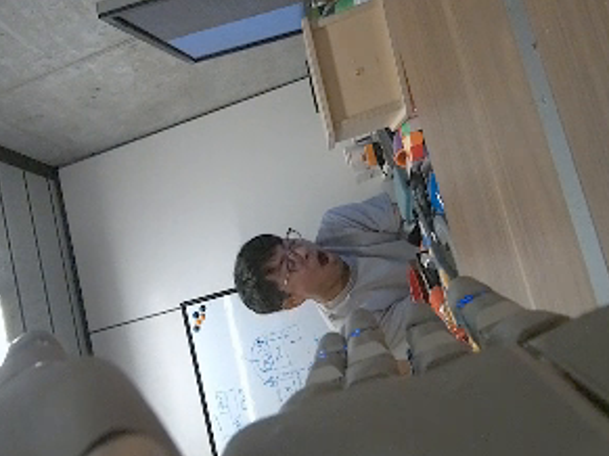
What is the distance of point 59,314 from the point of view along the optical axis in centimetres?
210.6

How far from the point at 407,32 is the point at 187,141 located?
2.031m

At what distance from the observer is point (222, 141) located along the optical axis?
2366 millimetres

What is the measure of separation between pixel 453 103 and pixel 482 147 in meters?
0.058

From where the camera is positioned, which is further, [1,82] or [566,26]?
[1,82]

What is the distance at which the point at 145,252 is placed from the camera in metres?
2.308

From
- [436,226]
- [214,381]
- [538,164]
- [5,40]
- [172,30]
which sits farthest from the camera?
[214,381]

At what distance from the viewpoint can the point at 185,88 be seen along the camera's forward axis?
6.904ft

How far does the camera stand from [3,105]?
1.770 meters

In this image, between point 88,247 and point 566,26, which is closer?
point 566,26

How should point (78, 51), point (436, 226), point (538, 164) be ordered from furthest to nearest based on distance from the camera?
point (78, 51), point (436, 226), point (538, 164)

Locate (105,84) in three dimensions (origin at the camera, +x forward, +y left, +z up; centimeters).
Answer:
(186.7, 83.3, 54.4)

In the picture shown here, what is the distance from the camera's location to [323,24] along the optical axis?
2.051 feet

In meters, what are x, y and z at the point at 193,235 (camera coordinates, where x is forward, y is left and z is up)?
(2.310, 0.577, -0.037)

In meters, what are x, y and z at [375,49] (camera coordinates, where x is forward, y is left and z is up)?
(0.627, -0.084, 0.207)

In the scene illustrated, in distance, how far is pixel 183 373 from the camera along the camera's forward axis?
2.201 metres

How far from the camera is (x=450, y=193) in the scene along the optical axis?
472 millimetres

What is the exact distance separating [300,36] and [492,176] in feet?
5.980

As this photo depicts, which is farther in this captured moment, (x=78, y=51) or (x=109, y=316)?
(x=109, y=316)

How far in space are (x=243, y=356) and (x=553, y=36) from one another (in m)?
1.856

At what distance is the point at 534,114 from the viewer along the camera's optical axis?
0.274 m

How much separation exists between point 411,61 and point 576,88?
0.935 feet

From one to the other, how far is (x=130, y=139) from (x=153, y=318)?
34.63 inches
